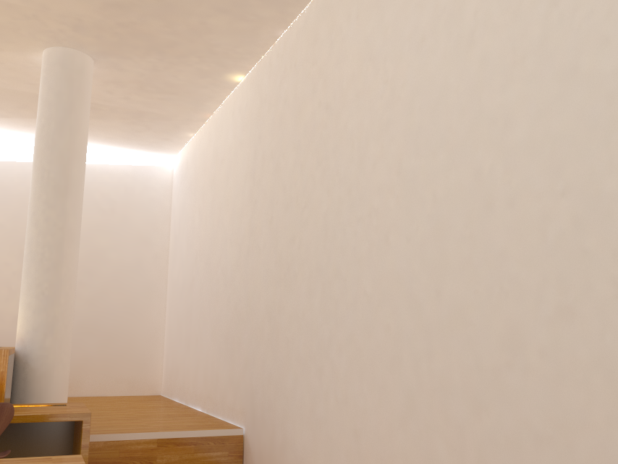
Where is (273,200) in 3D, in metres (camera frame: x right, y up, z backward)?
(-0.28, 0.24, -4.96)

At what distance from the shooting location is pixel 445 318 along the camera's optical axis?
2754 mm

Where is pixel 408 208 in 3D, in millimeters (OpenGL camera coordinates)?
(482, 116, -3106)

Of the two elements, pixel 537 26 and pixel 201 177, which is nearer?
pixel 537 26

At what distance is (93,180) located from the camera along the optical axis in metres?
8.59

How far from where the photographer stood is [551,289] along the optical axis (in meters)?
2.19

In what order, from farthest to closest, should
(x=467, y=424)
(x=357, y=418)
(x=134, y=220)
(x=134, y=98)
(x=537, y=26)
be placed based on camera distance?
(x=134, y=220)
(x=134, y=98)
(x=357, y=418)
(x=467, y=424)
(x=537, y=26)

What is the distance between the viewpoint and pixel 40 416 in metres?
3.92

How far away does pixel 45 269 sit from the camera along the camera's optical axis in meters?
5.18

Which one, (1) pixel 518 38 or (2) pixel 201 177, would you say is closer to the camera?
(1) pixel 518 38

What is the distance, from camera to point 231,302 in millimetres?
5791

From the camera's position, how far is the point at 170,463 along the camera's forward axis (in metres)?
4.90

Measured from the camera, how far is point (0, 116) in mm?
7369

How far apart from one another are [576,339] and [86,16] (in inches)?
174

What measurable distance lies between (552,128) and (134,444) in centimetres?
388

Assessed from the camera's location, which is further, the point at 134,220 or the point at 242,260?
the point at 134,220

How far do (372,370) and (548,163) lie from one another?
151 centimetres

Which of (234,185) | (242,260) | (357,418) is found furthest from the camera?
(234,185)

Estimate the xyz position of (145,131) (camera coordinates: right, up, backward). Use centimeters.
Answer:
(-199, 122, -778)

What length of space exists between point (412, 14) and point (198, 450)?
358cm

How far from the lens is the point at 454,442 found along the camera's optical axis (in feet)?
8.63

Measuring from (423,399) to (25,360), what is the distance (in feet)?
11.6

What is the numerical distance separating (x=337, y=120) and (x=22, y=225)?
570cm
